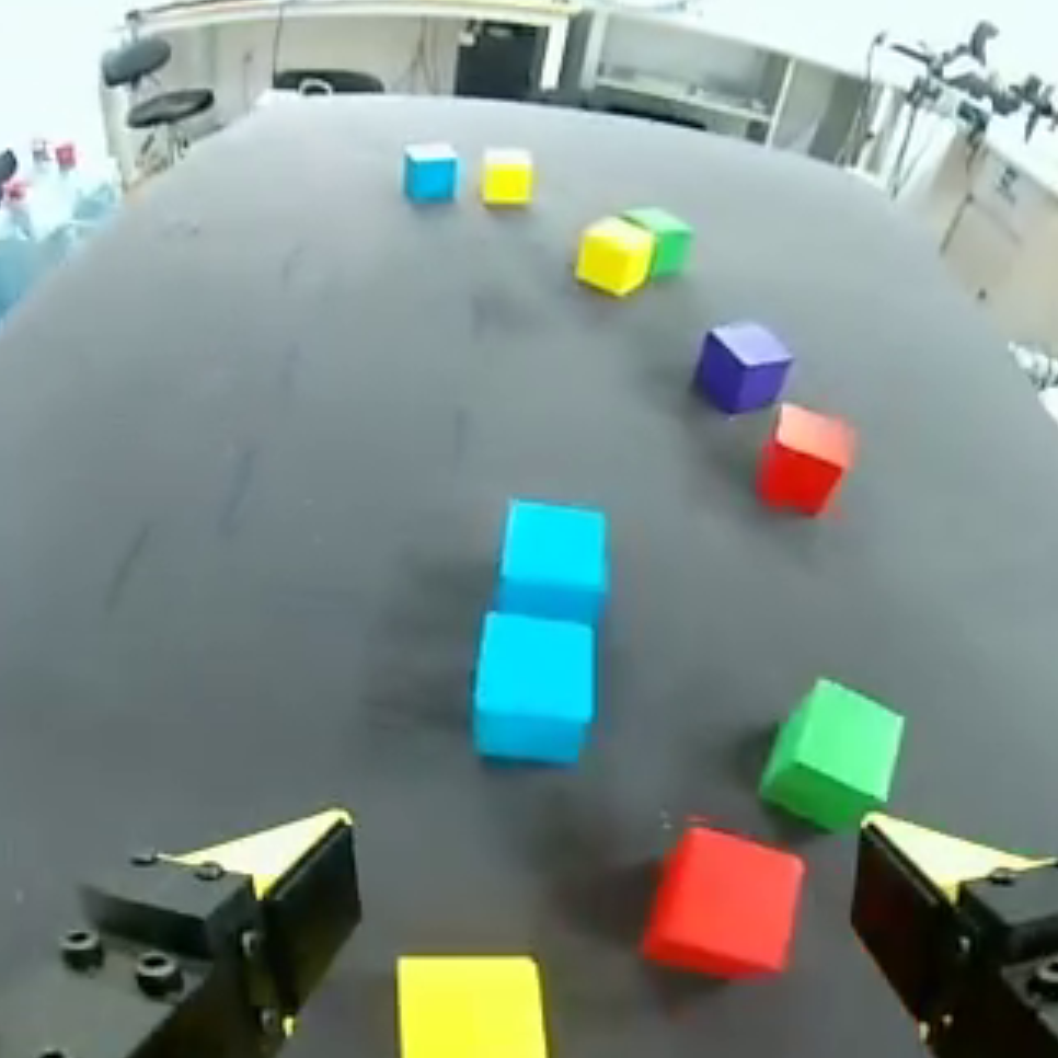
Width of the purple cube located at (744, 363) please. Give it in centimeters. Answer: Roughly 4.0 centimeters
Compute the depth of the yellow cube located at (464, 1010) in camera coordinates. Give it in centimeters. Answer: Roughly 12.7 centimeters
Measured side to side, is the blue cube located at (530, 704) larger than 5 centimeters? Yes or no? Answer: No
